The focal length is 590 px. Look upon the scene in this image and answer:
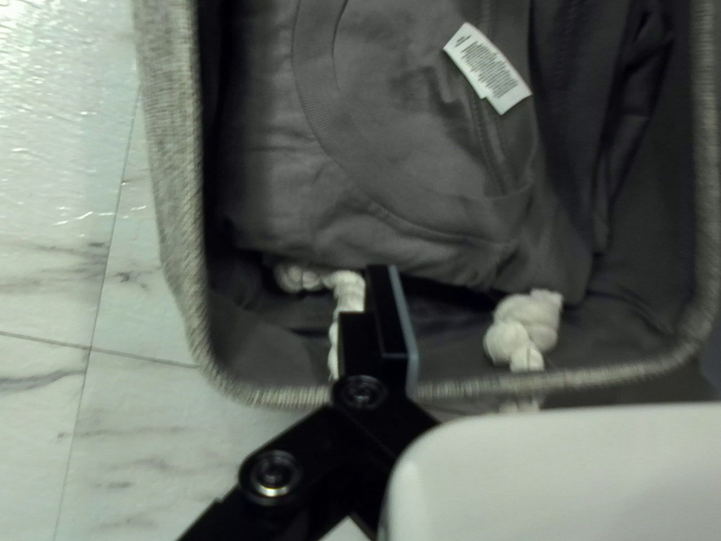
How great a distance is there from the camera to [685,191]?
0.240 metres

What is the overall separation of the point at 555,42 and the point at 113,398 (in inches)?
11.04

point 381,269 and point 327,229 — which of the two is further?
point 327,229

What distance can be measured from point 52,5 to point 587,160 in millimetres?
267

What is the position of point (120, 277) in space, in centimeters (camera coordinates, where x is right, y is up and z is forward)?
(-12.4, -0.4, 29.4)

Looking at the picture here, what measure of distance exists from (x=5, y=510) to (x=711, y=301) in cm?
34.3

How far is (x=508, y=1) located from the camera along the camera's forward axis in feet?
0.905

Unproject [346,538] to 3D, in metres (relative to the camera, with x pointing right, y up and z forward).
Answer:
(-0.009, -0.156, 0.339)

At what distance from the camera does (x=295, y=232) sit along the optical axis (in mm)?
264

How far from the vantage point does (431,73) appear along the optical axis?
0.909ft

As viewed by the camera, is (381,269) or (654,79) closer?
(381,269)

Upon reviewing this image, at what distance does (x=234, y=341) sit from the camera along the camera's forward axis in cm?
22.4

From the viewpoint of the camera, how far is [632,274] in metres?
0.269

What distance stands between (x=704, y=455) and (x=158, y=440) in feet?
0.935

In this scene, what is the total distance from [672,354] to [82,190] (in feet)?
0.898

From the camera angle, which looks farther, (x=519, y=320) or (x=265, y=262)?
(x=265, y=262)

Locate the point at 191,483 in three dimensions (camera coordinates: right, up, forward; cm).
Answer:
(-9.3, -11.7, 31.4)

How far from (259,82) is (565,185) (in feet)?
0.488

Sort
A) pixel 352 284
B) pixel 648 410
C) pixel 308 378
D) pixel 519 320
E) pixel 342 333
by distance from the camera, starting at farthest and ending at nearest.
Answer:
pixel 352 284 → pixel 519 320 → pixel 308 378 → pixel 342 333 → pixel 648 410

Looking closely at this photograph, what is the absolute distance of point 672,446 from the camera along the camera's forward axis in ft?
0.253

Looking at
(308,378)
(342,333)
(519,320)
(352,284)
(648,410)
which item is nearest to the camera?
(648,410)

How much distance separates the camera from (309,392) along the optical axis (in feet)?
0.670

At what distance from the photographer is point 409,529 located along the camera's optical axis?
2.69 inches
